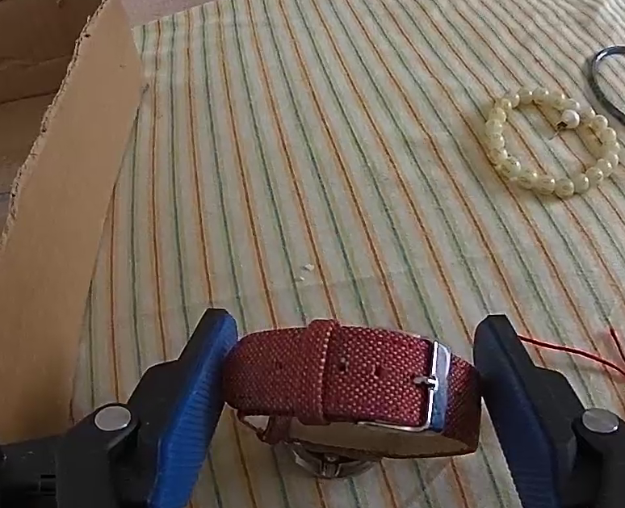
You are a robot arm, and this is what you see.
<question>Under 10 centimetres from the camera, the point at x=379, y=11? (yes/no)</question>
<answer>no</answer>
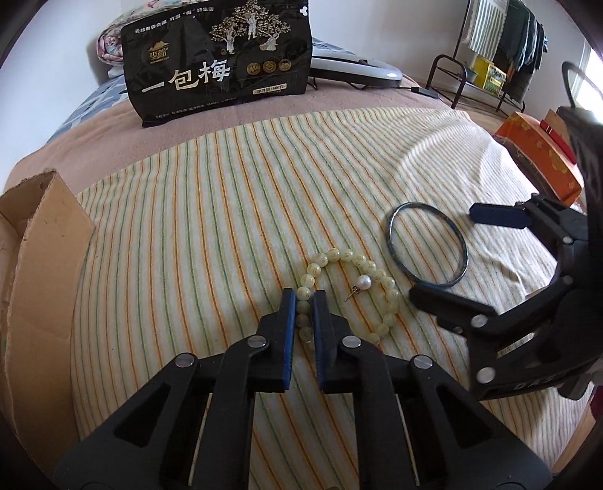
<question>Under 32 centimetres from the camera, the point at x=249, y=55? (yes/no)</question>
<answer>yes</answer>
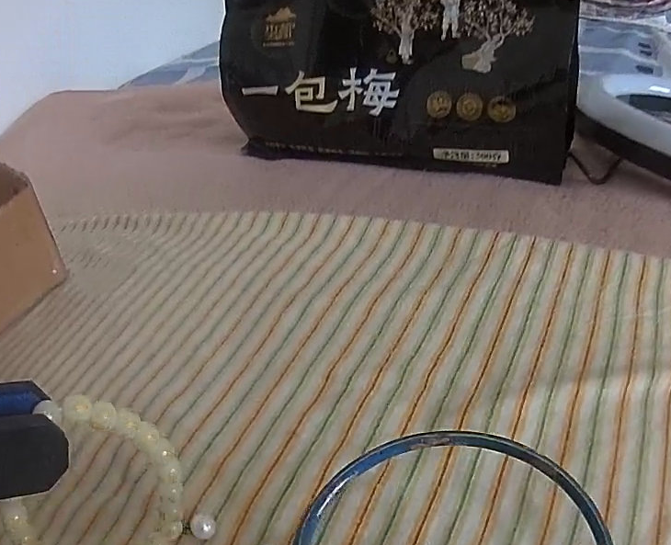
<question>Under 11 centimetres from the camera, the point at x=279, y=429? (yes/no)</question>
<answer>no</answer>
